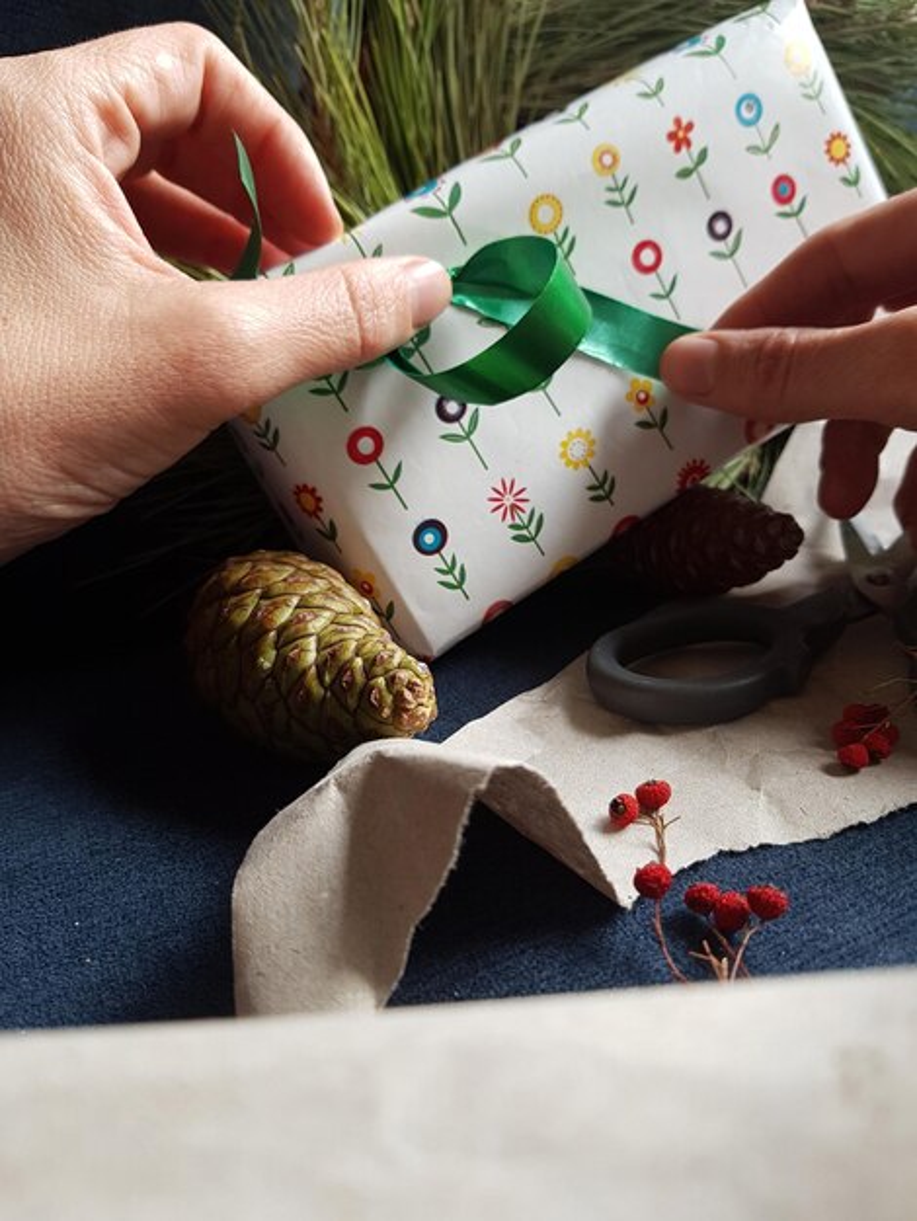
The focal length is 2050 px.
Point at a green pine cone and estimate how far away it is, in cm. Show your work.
Position in the image: (303, 658)
Edge pixels: (196, 597), (422, 730)
Size in pixels = sqrt((422 - 196)^2 + (730 - 597)^2) = 262 px
Physical size: about 6.5 cm
Distance = focal length * physical size / size in pixels = 2050 * 6.5 / 262 = 50.9 cm
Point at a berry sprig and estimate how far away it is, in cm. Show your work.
Position in the image: (699, 894)
Edge pixels: (621, 794), (748, 976)
Size in pixels = sqrt((748 - 621)^2 + (976 - 794)^2) = 222 px
Physical size: about 4.9 cm
Distance = focal length * physical size / size in pixels = 2050 * 4.9 / 222 = 45.2 cm
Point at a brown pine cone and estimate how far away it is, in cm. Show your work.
Position in the image: (705, 543)
Edge pixels: (607, 558), (800, 529)
Size in pixels = sqrt((800 - 607)^2 + (558 - 529)^2) = 195 px
Physical size: about 5.4 cm
Distance = focal length * physical size / size in pixels = 2050 * 5.4 / 195 = 56.8 cm
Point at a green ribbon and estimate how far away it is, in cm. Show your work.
Position in the image: (541, 326)
Edge pixels: (389, 357), (685, 326)
Size in pixels = sqrt((685 - 389)^2 + (357 - 326)^2) = 298 px
Physical size: about 7.8 cm
Distance = focal length * physical size / size in pixels = 2050 * 7.8 / 298 = 53.7 cm
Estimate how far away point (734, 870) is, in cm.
46.9
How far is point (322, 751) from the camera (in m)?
0.506
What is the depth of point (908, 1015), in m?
0.330
